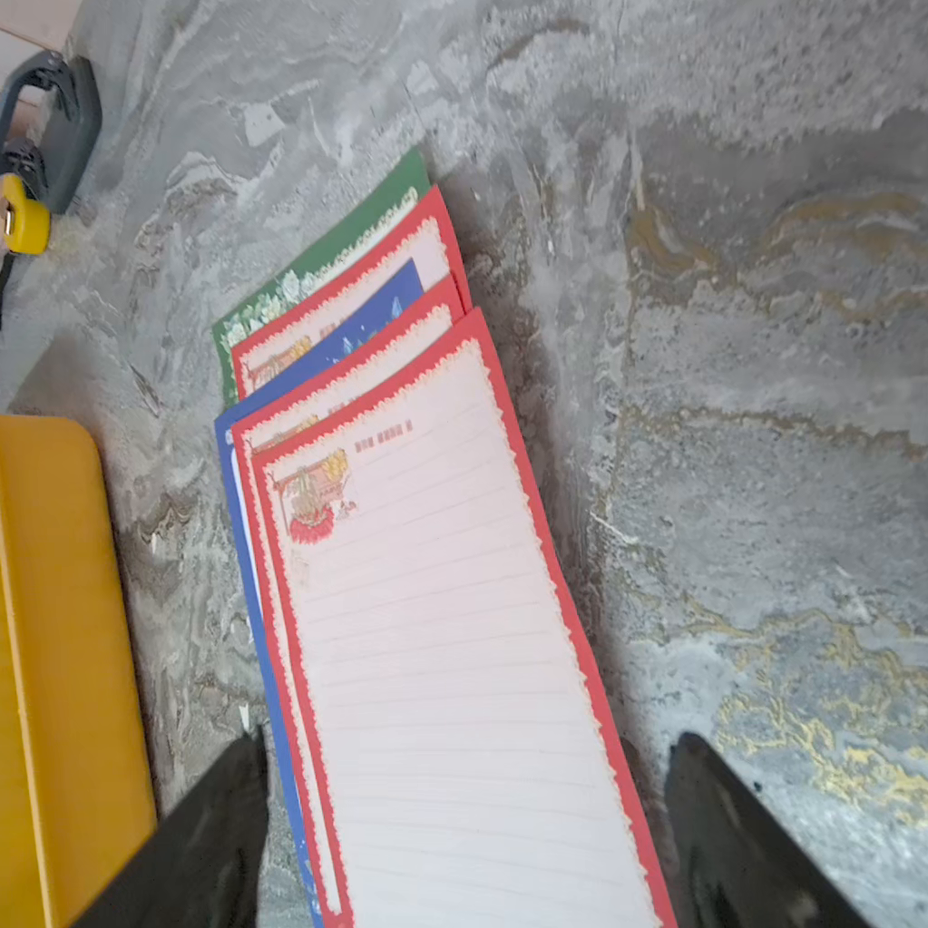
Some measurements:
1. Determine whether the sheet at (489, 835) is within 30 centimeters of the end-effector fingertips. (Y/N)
Y
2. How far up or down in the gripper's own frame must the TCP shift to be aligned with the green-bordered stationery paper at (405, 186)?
up 6.0 centimeters
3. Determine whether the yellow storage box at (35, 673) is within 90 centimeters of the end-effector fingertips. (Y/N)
Y
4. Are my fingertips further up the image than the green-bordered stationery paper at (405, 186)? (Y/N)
N
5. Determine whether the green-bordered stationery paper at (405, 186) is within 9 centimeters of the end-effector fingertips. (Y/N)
N
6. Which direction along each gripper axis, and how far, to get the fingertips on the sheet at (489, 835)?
right 0.6 centimeters; down 13.8 centimeters; forward 7.5 centimeters
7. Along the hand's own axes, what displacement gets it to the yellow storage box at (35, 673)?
left 26.0 centimeters; down 19.7 centimeters; forward 19.8 centimeters
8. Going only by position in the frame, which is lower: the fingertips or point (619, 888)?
point (619, 888)
